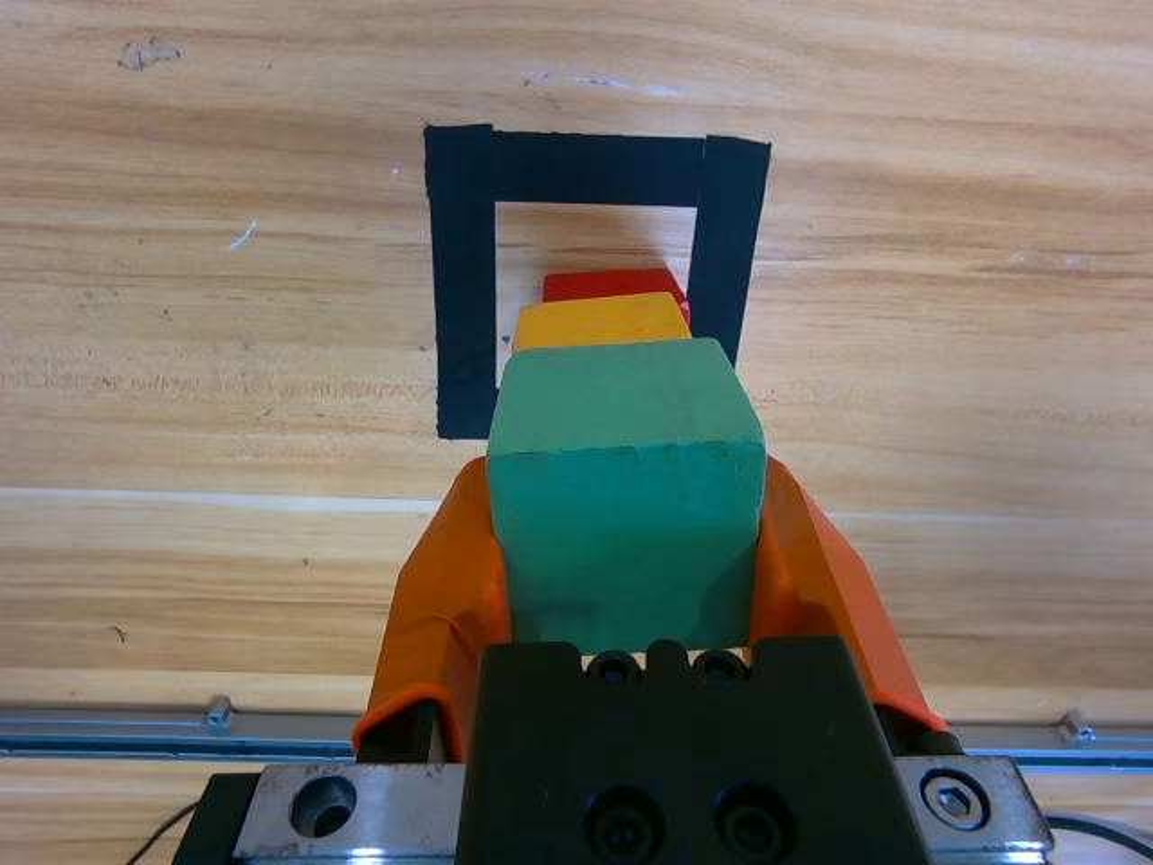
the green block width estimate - 1.6 in
